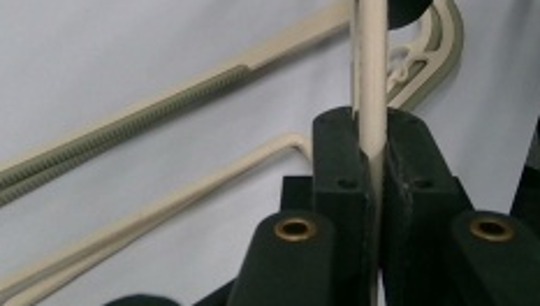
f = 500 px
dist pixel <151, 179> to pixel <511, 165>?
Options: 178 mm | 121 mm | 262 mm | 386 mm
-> 178 mm
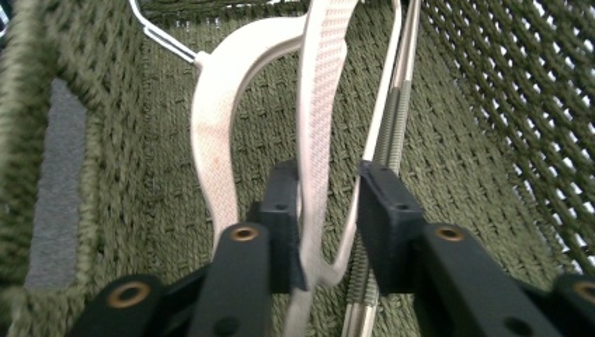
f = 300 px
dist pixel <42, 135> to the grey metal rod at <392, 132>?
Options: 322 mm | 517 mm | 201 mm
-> 201 mm
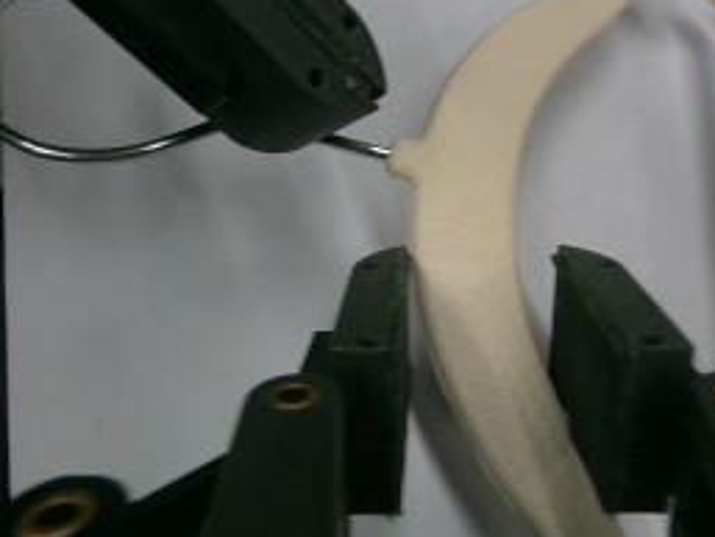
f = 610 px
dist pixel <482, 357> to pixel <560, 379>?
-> 13 mm
